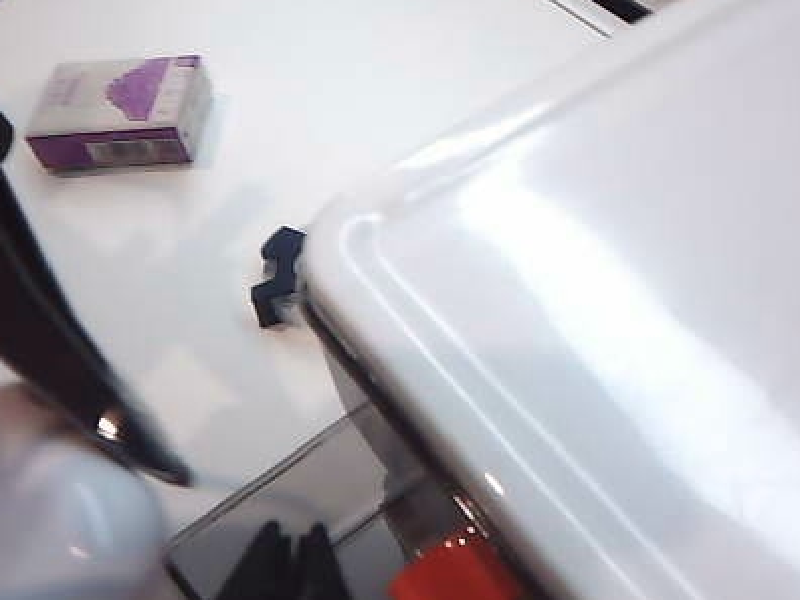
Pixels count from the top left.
Q1. The small black clip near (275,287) doesn't move. Which way, right or left, does the white-and-purple box near (110,112) need to travel in the image to reach it?
A1. right

Q2. For moving the white-and-purple box near (110,112) to the small black clip, state the direction in the image: up or down.
A2. down

